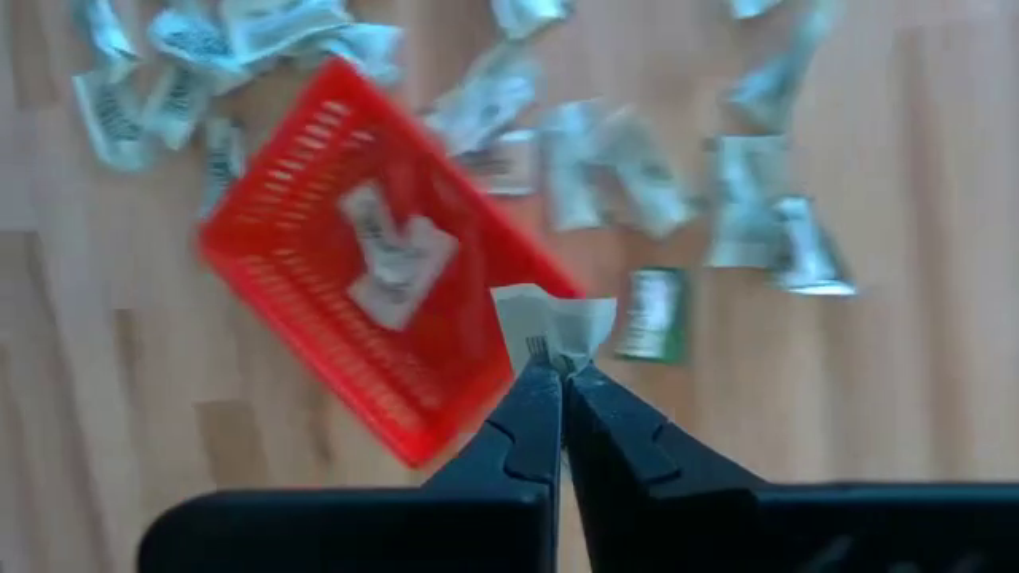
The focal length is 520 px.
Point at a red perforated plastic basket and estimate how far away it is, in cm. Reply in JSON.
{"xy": [419, 376], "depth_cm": 27.8}
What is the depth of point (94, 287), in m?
0.32
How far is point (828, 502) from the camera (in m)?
0.04
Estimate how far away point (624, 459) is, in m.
0.07
